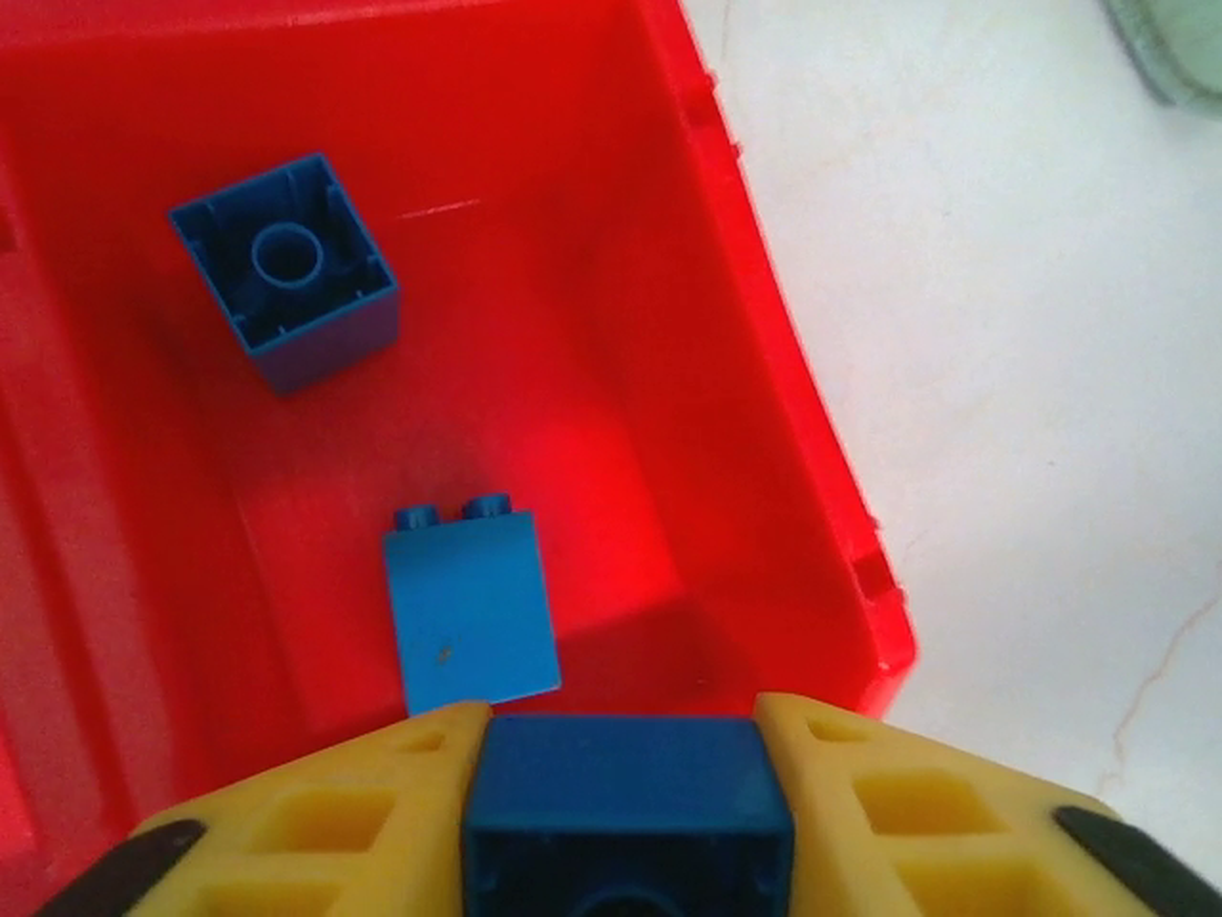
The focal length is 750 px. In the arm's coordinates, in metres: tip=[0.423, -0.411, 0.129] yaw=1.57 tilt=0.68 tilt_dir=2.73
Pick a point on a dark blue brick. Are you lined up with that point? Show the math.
Dark blue brick: at (623, 812)
Spot straight below the gripper: (624, 737)
Error right in the image ≈ -0.008 m
Error up in the image ≈ -0.002 m
Image right, in the arm's axes = (cos(yaw), sin(yaw)) = (cos(1.57), sin(1.57)) = (0.001, 1.000)
Image up, in the arm's axes = (-sin(yaw), cos(yaw)) = (-1.000, 0.001)
Move = error right · image right + error up · image up = -0.008 · (0.001, 1.000) + (-0.002) · (-1.000, 0.001) = (0.002, -0.008) m
New position = tip + move = (0.423, -0.411) + (0.002, -0.008) = (0.425, -0.419) m
Length of the move = √(0.002² + (-0.008)²) = 0.008 m
Lined up (within 0.02 m)? 0.008 < 0.02, so yes
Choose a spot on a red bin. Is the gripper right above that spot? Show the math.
Red bin: at (804, 478)
Spot straight below the gripper: (624, 737)
Error right in the image ≈ 0.042 m
Error up in the image ≈ 0.037 m
Image right, in the arm's axes = (cos(yaw), sin(yaw)) = (cos(1.57), sin(1.57)) = (0.001, 1.000)
Image up, in the arm's axes = (-sin(yaw), cos(yaw)) = (-1.000, 0.001)
Move = error right · image right + error up · image up = 0.042 · (0.001, 1.000) + 0.037 · (-1.000, 0.001) = (-0.037, 0.042) m
New position = tip + move = (0.423, -0.411) + (-0.037, 0.042) = (0.386, -0.369) m
Length of the move = √((-0.037)² + 0.042²) = 0.056 m
Lined up (within 0.02 m)? 0.056 ≥ 0.02, so no
